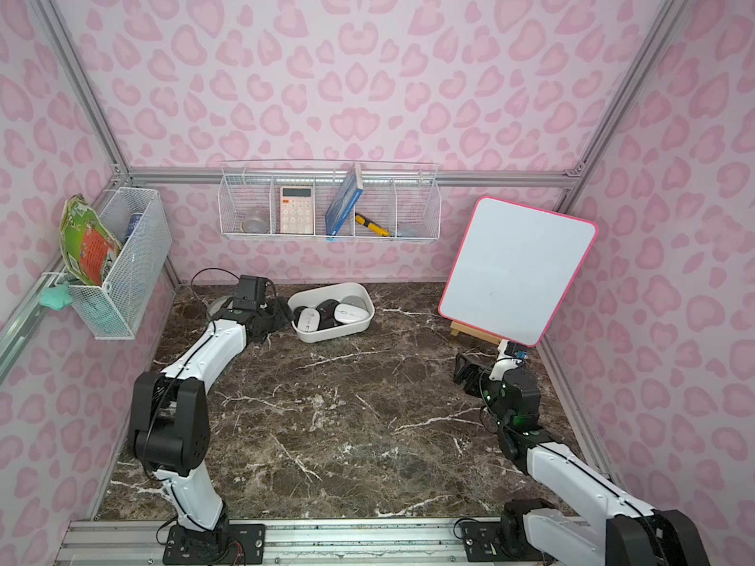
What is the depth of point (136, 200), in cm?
101.9
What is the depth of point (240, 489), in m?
0.823
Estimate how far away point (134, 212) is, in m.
0.894
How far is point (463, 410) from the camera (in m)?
0.939
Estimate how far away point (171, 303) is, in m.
1.238
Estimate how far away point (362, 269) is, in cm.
124.3
